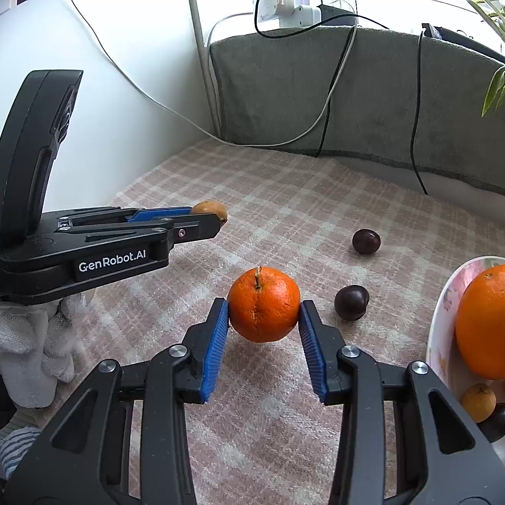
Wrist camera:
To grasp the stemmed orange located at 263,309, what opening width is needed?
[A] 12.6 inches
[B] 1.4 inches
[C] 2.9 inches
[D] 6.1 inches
B
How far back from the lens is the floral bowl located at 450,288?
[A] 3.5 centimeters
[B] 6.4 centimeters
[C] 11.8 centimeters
C
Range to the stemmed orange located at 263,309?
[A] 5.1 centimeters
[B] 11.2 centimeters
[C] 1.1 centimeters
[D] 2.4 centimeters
B
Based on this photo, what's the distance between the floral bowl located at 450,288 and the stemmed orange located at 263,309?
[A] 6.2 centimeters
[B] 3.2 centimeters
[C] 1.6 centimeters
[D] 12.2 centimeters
D
